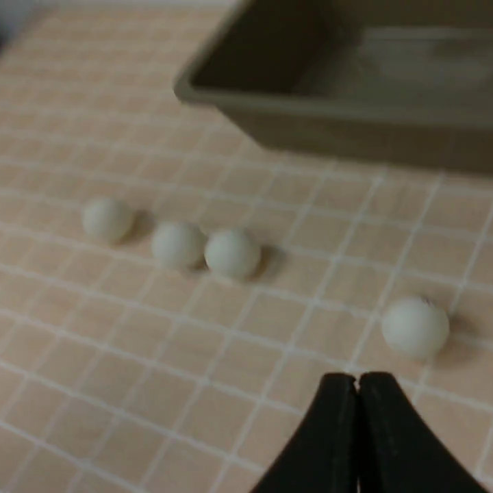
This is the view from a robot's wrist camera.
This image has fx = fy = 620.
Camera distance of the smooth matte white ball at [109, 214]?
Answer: Close to 20.2 inches.
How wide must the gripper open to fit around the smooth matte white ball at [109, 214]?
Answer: Around 1.6 inches, I'd say.
